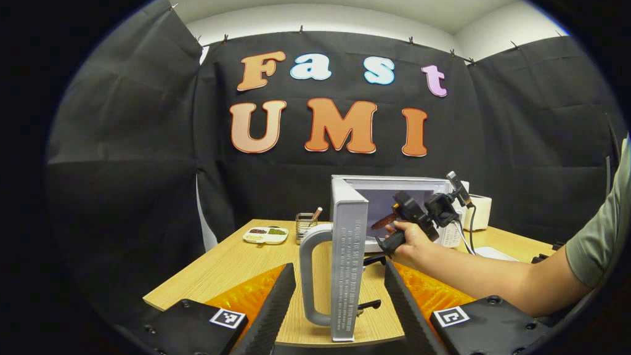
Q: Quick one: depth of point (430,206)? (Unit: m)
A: 0.388
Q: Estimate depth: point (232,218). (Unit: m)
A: 1.056
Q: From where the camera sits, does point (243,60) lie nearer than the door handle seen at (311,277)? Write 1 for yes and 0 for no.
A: 0
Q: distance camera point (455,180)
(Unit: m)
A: 0.408
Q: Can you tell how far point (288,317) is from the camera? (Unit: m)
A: 0.249
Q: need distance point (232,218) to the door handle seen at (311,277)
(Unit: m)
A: 1.007
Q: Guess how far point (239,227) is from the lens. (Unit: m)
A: 1.065
